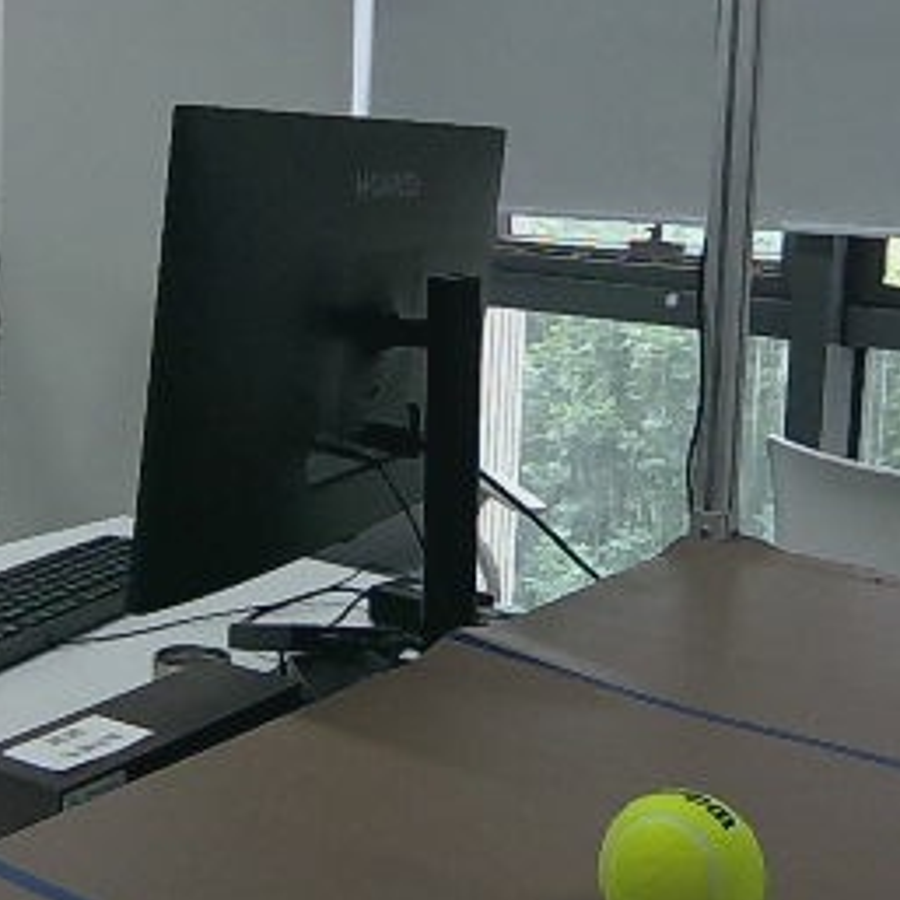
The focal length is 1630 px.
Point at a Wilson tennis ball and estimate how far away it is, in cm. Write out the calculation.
Pixel: (681, 852)
Edges: (600, 873), (765, 873)
Size in the image = 765 - 600 = 165 px
True size ≈ 6.7 cm
Depth = focal length * true size / size in the image = 1630 * 6.7 / 165 = 66.2 cm
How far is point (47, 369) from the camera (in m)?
2.429
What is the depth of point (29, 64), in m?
2.352
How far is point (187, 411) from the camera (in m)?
1.007
